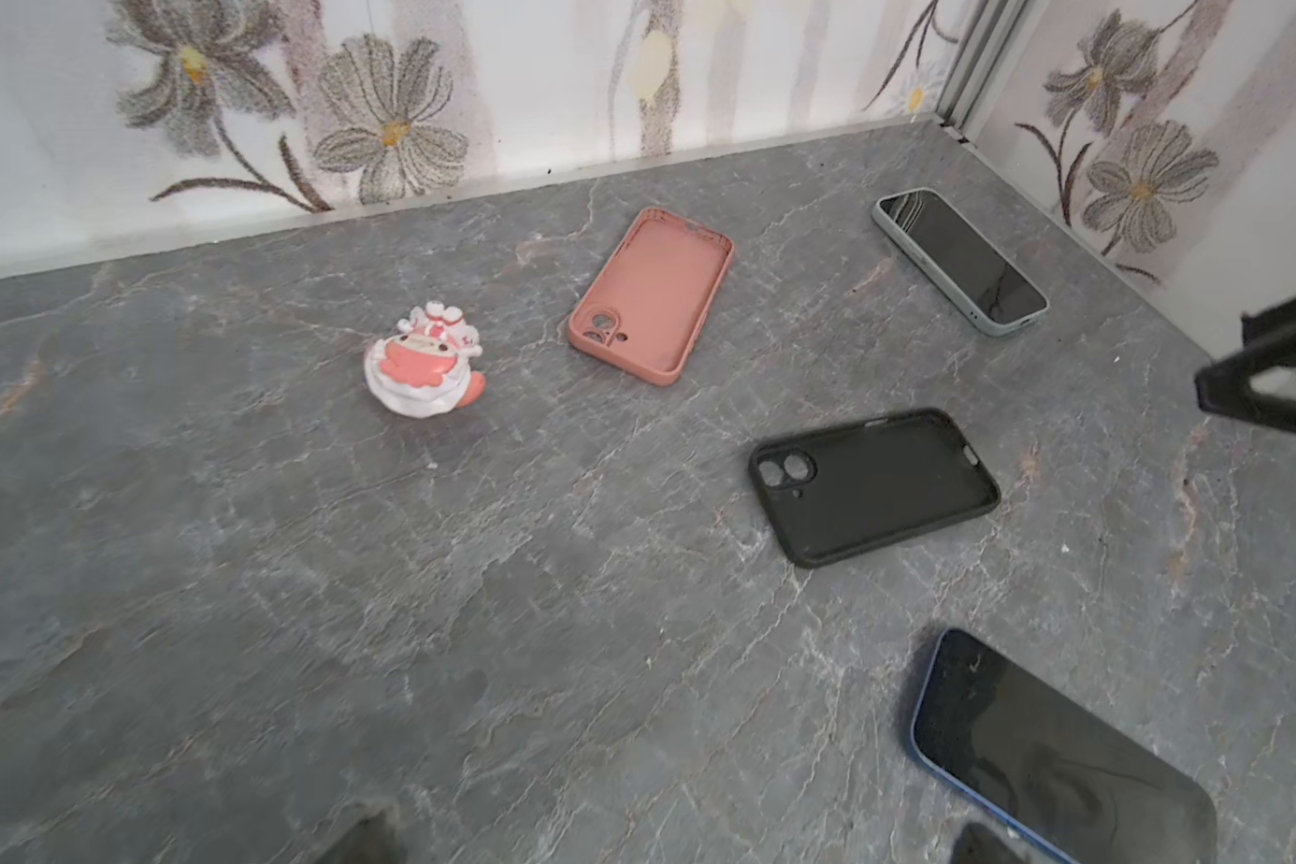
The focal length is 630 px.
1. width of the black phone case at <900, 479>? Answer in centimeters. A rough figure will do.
8 centimeters
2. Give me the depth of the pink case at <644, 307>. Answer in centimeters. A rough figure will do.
I'd estimate 41 centimeters.
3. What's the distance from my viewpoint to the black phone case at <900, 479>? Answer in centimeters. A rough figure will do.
The black phone case at <900, 479> sits about 38 centimeters away.
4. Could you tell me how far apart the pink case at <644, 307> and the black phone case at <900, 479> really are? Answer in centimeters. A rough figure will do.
That's roughly 19 centimeters.
